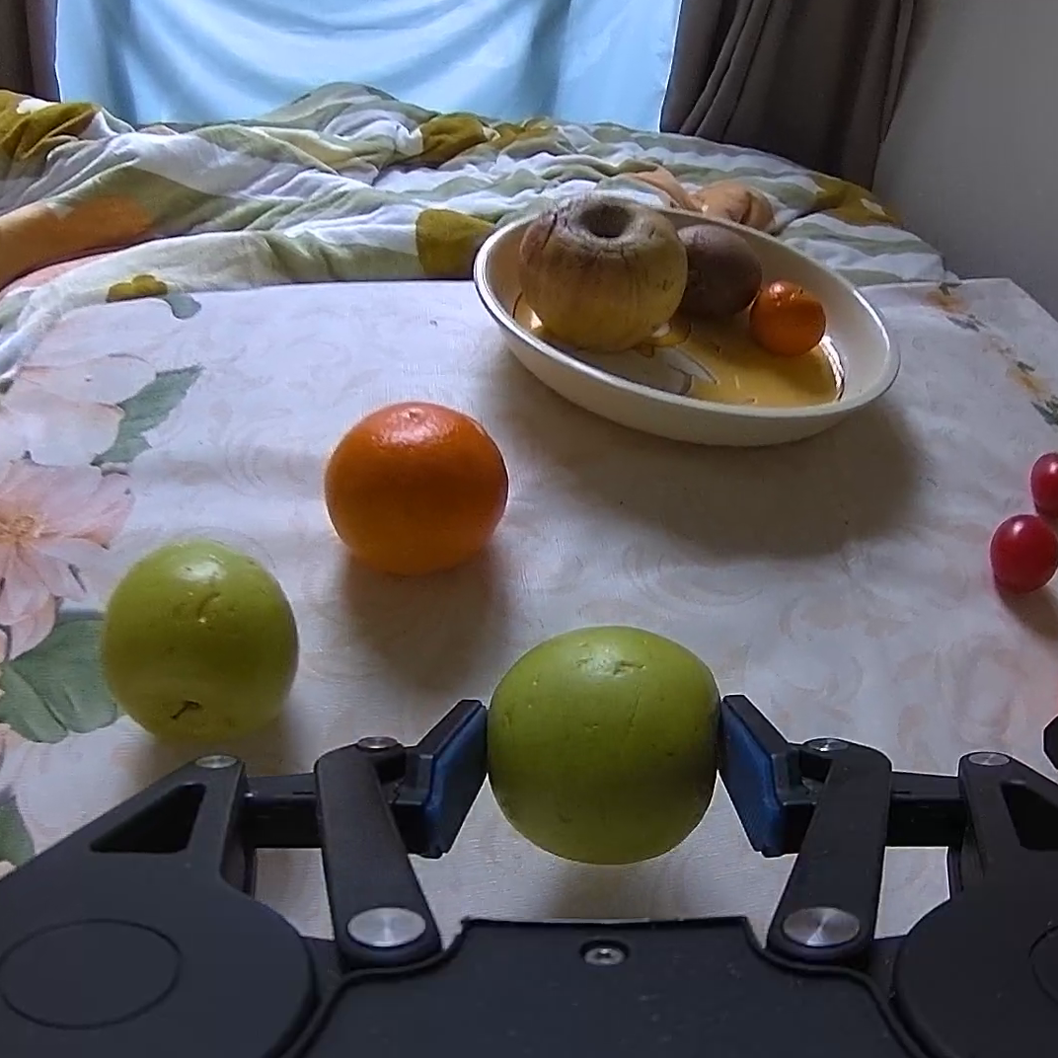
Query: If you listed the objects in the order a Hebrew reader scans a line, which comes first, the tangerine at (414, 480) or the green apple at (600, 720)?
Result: The green apple
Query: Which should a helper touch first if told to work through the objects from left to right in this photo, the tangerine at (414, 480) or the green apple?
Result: The tangerine
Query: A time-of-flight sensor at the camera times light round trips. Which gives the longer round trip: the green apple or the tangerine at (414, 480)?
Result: The tangerine
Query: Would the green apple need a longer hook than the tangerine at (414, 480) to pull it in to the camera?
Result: No
